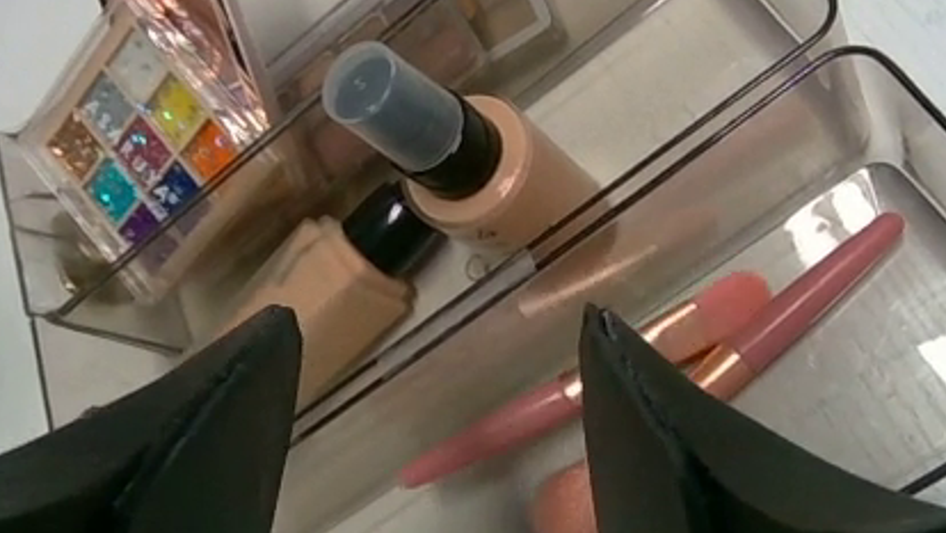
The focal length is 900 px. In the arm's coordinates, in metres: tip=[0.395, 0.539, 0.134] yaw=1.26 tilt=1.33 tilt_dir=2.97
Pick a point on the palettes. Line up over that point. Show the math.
Palettes: pixel (147, 104)
Where the gripper would land: (636, 435)
Gap right in the image ≈ -0.132 m
Gap up in the image ≈ 0.101 m
Image right, in the arm's axes = (cos(yaw), sin(yaw)) = (cos(1.26), sin(1.26)) = (0.306, 0.952)
Image up, in the arm's axes = (-sin(yaw), cos(yaw)) = (-0.952, 0.306)
Move = gap right * image right + gap up * image up = -0.132 * (0.306, 0.952) + 0.101 * (-0.952, 0.306) = (-0.137, -0.095) m
Goal = tip + move = (0.395, 0.539) + (-0.137, -0.095) = (0.258, 0.444) m
Distance to move = sqrt((-0.137)^2 + (-0.095)^2) = 0.167 m
Already lined up (within 0.02 m)? 0.167 >= 0.02, so no
